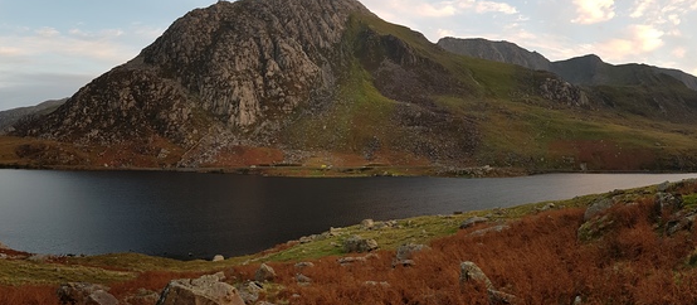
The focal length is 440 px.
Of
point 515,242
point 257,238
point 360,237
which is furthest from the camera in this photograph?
point 257,238

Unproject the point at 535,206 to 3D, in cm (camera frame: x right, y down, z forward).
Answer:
(1996, 580, 4770)

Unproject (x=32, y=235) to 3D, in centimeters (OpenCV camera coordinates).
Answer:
(-4444, 1164, 6112)

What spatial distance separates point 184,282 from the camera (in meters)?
15.2

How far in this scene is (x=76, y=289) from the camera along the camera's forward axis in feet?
50.2

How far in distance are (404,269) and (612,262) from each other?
9.21m

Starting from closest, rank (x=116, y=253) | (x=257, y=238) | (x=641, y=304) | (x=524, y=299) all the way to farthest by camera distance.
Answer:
(x=641, y=304)
(x=524, y=299)
(x=116, y=253)
(x=257, y=238)

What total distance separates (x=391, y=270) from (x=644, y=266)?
10852mm

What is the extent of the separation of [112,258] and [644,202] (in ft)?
145

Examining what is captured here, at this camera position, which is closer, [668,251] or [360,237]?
[668,251]

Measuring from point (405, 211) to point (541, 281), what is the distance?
65.9 m

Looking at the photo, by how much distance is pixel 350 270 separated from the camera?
23338 millimetres

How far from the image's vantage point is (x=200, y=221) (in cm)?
7069

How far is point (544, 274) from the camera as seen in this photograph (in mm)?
14690

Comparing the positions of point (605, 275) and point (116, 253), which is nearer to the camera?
point (605, 275)

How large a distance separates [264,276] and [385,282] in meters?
6.51

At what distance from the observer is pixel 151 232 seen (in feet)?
207

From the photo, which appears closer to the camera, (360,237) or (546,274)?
(546,274)

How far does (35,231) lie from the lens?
6317cm

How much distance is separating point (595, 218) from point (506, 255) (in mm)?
5165

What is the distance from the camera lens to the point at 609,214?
20.4 metres

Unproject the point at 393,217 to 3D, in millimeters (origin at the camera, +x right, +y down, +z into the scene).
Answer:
(7374, 10904, 73755)

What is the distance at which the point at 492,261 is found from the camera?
1823cm
